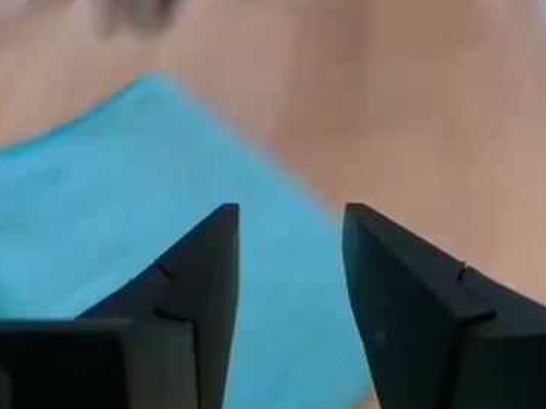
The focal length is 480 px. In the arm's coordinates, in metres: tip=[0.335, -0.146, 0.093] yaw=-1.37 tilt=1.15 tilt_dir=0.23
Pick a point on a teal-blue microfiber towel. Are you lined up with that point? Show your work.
Teal-blue microfiber towel: at (48, 222)
Where the gripper would land if lowered vertically: (293, 389)
Gap right in the picture ~ -0.119 m
Gap up in the picture ~ 0.086 m
Picture right, in the arm's axes = (cos(yaw), sin(yaw)) = (cos(-1.37), sin(-1.37)) = (0.199, -0.980)
Picture up, in the arm's axes = (-sin(yaw), cos(yaw)) = (0.980, 0.199)
Move = gap right * picture right + gap up * picture up = -0.119 * (0.199, -0.980) + 0.086 * (0.980, 0.199) = (0.061, 0.134) m
Target = tip + move = (0.335, -0.146) + (0.061, 0.134) = (0.396, -0.012) m
Length of the move = sqrt(0.061**2 + 0.134**2) = 0.147 m
Lined up (within 0.02 m)? 0.147 >= 0.02, so no
